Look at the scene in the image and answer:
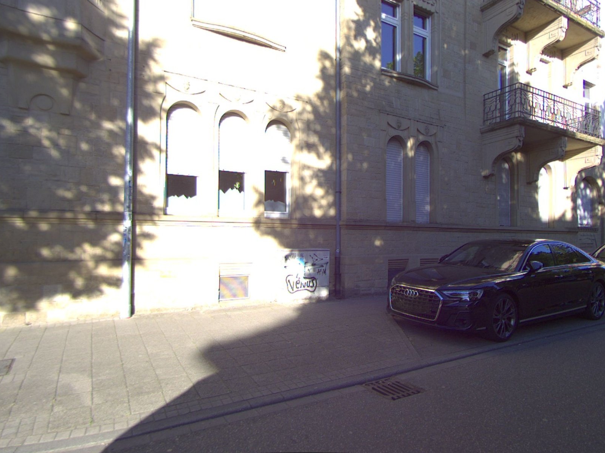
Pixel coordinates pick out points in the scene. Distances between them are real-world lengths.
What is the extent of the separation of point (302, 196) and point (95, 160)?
4014 mm

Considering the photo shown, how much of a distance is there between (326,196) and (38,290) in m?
5.65

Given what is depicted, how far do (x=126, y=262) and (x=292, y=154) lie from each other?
399 centimetres

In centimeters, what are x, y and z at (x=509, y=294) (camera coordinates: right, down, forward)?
(324, 102, 575)

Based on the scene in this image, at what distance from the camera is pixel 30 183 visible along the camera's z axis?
19.4ft

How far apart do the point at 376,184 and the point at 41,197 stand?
21.8ft

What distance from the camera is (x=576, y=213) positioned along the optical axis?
589 inches

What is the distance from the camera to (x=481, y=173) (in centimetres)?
1092

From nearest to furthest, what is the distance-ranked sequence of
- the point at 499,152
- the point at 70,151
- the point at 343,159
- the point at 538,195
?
the point at 70,151
the point at 343,159
the point at 499,152
the point at 538,195

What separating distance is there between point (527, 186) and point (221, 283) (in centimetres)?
1042

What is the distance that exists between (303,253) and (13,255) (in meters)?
4.93

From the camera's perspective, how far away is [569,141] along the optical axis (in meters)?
11.9

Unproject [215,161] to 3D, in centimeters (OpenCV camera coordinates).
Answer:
(-174, -127, 751)

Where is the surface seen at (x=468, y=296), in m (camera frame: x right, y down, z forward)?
(2.43, 0.99, 5.38)

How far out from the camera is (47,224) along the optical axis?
19.7ft

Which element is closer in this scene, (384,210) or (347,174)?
(347,174)

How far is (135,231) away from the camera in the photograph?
665 centimetres

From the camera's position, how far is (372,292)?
28.9ft

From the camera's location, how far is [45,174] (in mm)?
6018

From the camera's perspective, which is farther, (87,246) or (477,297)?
(87,246)

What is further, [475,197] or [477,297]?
[475,197]

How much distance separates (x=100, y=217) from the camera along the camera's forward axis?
6.31 meters

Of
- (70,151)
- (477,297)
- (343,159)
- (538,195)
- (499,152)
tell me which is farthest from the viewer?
(538,195)
